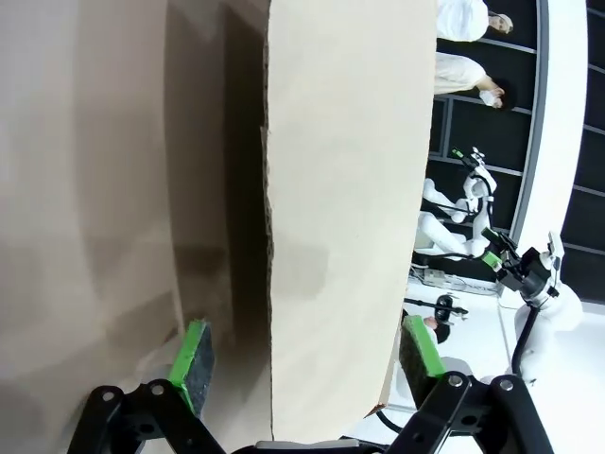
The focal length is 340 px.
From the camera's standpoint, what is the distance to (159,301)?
0.428 ft

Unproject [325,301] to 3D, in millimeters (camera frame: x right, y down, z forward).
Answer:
(11, 32, 156)

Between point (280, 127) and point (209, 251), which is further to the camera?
point (209, 251)

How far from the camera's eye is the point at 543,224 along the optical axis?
385.7 cm

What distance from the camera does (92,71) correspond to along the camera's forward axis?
3.14 inches

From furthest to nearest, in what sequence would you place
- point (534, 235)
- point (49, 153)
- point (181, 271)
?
1. point (534, 235)
2. point (181, 271)
3. point (49, 153)

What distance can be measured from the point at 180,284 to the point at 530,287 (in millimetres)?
706

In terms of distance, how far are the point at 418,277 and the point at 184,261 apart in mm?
5238

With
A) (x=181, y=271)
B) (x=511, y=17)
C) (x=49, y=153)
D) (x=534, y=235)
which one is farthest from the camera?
(x=534, y=235)

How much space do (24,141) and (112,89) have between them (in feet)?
0.12

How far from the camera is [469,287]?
4.85 metres

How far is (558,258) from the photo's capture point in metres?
0.58

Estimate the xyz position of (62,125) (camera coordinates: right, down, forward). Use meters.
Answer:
(-0.066, -0.030, 0.075)

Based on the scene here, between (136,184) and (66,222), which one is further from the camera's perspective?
(136,184)

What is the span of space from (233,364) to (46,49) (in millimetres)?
198

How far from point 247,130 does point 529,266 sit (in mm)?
672

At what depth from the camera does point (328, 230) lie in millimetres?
142

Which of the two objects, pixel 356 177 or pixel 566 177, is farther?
pixel 566 177

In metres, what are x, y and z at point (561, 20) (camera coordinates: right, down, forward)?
(3.162, -2.585, 2.698)

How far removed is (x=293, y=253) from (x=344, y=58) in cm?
7.8

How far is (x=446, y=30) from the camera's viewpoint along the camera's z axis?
2.21 metres

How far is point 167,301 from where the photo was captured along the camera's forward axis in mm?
136

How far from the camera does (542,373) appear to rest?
612mm
